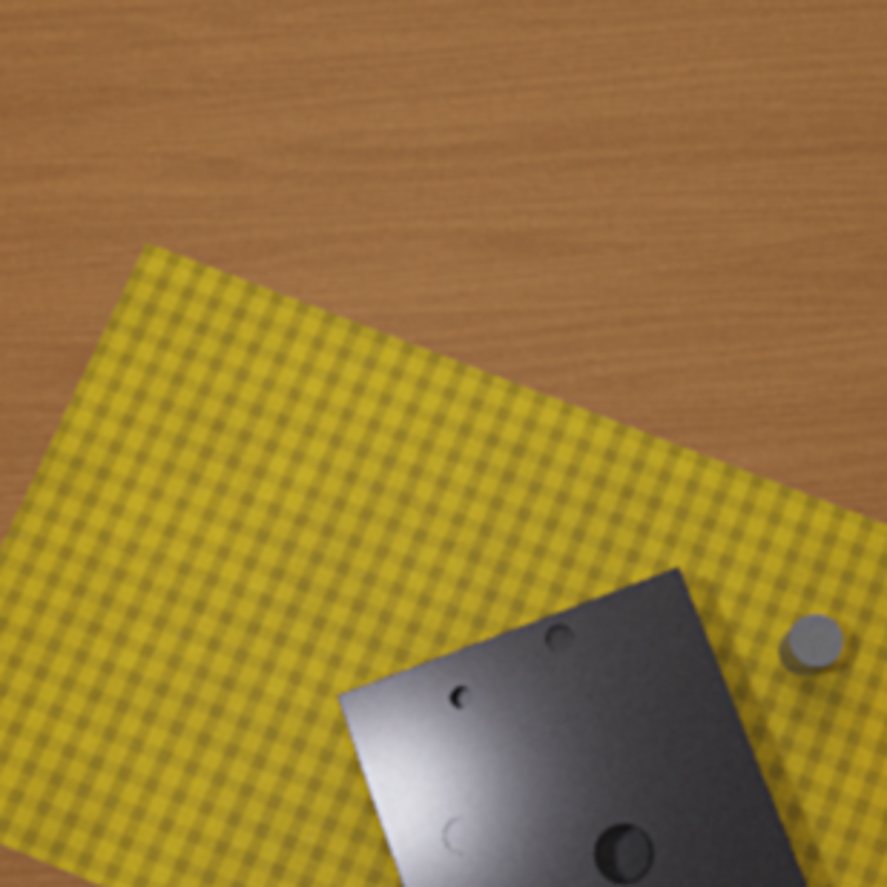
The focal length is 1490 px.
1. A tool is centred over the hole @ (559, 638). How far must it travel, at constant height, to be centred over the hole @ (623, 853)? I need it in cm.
roughly 11 cm
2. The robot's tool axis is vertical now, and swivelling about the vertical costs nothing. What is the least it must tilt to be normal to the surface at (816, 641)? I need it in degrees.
roughly 0 deg
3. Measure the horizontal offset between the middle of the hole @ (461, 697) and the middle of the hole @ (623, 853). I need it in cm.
roughly 11 cm
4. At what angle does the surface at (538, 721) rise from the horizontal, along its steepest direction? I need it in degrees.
roughly 0 deg
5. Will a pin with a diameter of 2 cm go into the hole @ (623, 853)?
yes
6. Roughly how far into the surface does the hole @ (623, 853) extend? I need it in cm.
roughly 5 cm
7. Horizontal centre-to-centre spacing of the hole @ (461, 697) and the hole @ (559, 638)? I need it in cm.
roughly 6 cm
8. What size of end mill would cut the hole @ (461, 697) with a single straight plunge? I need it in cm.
roughly 1 cm
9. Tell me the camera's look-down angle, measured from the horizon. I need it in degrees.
roughly 74 deg
